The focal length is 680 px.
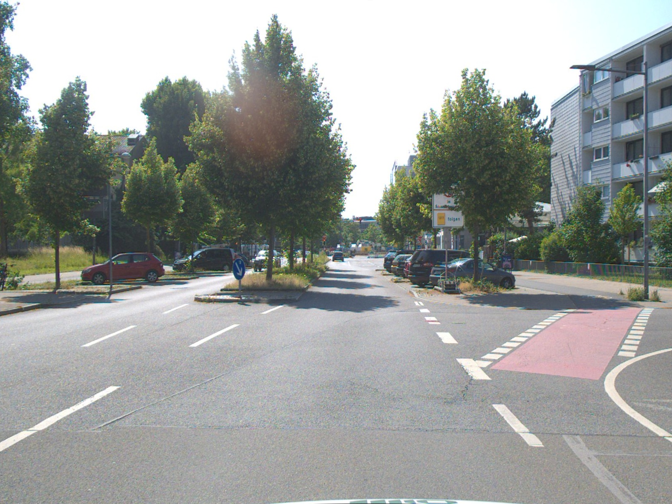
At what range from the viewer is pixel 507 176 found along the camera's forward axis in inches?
947

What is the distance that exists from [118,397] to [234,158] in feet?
62.5

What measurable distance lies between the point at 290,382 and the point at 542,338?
5734mm

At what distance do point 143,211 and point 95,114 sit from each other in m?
11.3

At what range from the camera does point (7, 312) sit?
17492 mm

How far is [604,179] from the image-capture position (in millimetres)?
46503

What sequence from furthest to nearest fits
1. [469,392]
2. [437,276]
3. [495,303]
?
[437,276] → [495,303] → [469,392]

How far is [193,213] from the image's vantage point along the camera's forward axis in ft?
154

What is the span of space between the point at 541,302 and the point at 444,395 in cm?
1452

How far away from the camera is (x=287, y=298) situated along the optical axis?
65.5 ft

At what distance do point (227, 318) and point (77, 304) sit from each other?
7.84 meters

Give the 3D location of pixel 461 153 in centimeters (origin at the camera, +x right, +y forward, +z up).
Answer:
(457, 2445, 342)

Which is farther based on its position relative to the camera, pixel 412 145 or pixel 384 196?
pixel 384 196

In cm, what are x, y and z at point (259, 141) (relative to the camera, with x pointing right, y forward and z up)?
(-274, 2463, 380)

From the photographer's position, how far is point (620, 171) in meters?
45.2

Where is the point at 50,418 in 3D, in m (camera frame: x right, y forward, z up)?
(-2.48, 6.04, -1.39)

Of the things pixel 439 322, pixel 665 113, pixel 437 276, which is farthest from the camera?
pixel 665 113

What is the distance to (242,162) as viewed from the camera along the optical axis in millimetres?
25594

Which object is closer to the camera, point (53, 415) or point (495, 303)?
point (53, 415)

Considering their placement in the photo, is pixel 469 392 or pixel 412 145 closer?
pixel 469 392

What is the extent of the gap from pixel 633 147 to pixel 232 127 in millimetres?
32356

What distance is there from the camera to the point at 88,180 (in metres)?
25.1

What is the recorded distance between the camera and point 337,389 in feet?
24.7
